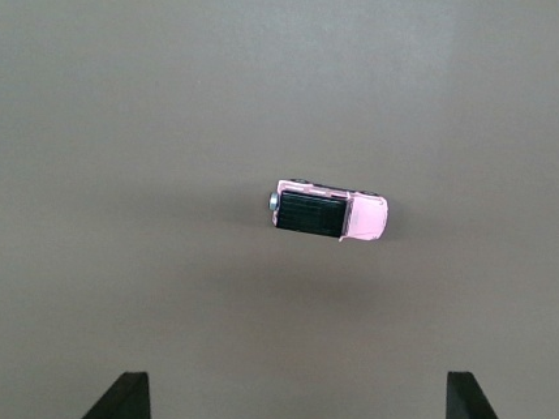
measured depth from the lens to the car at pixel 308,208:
53 centimetres
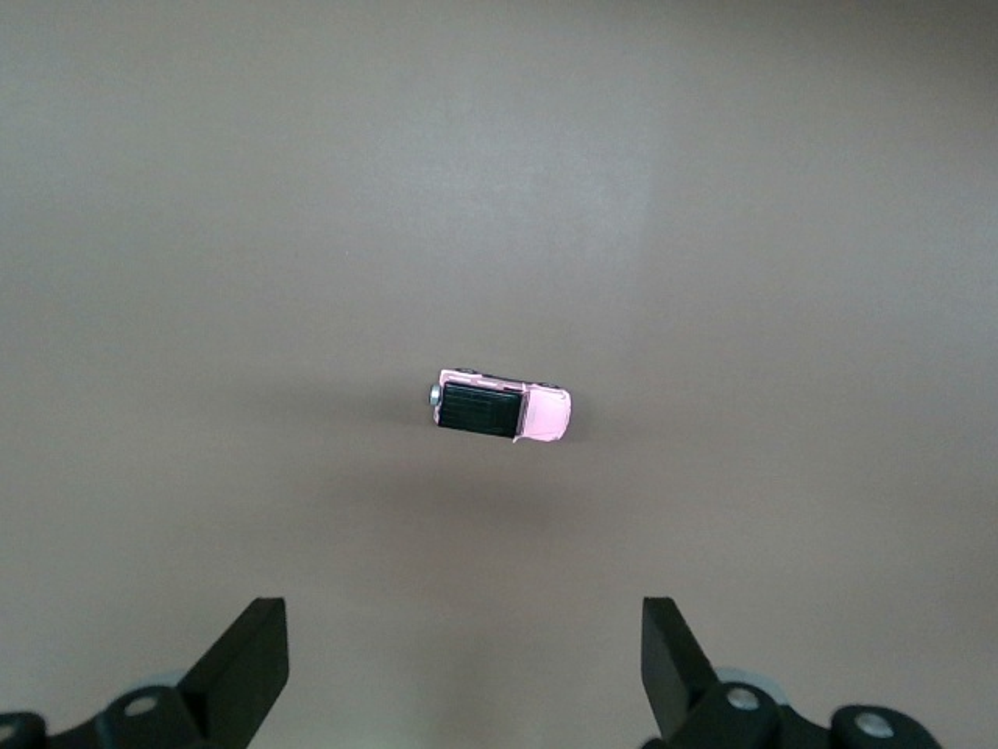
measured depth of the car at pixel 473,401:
54 centimetres
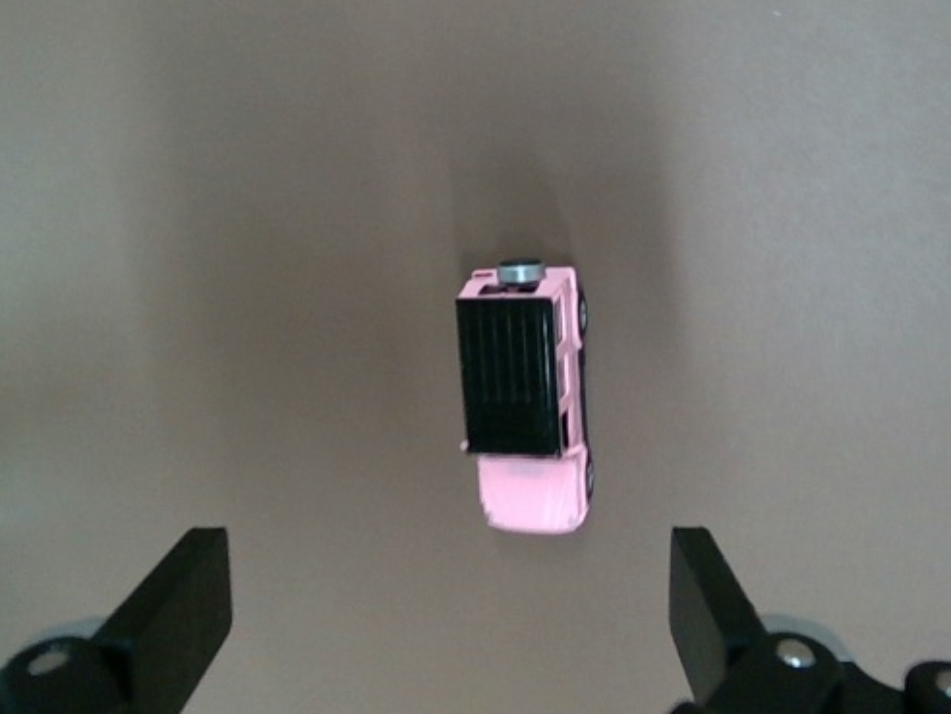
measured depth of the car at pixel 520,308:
31 centimetres
